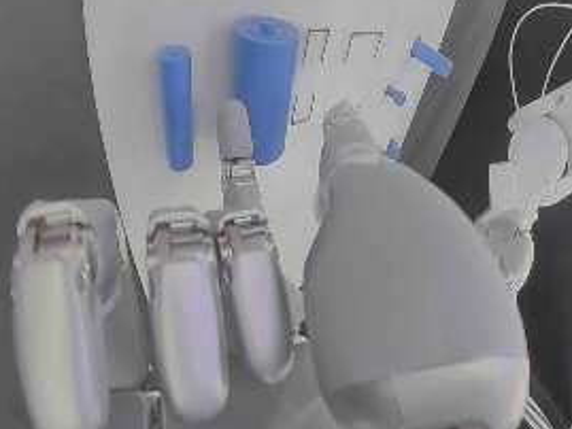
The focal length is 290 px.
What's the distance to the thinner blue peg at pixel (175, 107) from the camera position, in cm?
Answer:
12.0 cm.
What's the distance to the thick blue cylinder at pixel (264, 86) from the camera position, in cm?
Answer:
13.2 cm.
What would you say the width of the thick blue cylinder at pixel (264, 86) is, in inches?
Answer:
1.1 in.
